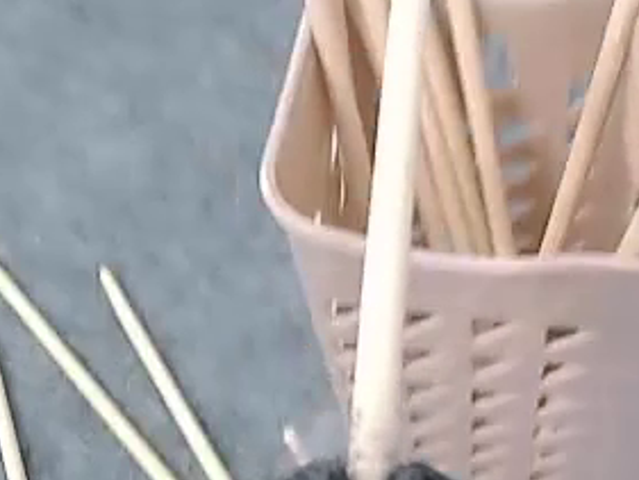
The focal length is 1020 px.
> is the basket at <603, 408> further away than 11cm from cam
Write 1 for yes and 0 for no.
1
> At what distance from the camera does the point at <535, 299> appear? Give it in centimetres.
The point at <535, 299> sits about 19.3cm away.
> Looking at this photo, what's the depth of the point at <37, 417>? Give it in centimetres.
Somewhere near 35.8cm.
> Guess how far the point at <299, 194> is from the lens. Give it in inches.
I'd estimate 8.4in.
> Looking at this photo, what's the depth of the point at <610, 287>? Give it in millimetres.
Its depth is about 185mm.
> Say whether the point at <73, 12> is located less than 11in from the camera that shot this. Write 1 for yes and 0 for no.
0
